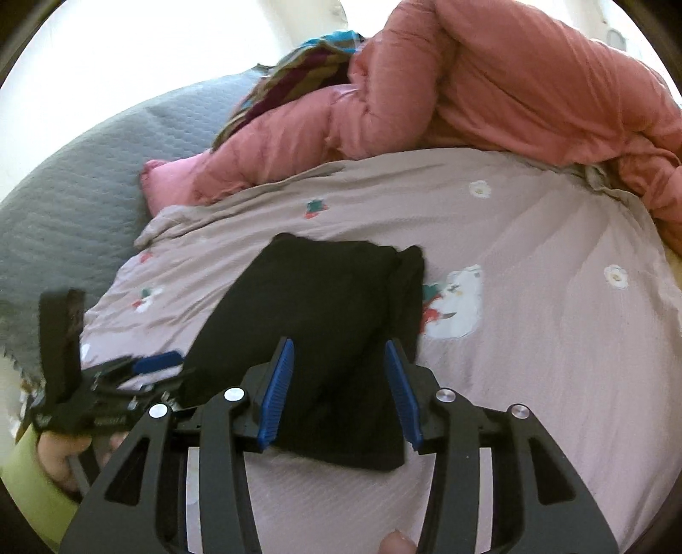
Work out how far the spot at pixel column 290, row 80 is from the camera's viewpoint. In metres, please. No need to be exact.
0.49 metres
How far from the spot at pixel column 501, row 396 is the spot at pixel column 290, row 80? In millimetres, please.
710 millimetres
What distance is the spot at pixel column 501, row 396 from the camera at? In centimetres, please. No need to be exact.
15 centimetres
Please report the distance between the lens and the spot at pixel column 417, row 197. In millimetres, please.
384 millimetres
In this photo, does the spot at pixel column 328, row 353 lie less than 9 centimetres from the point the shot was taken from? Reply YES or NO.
NO
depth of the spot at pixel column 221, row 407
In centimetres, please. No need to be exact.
7 centimetres
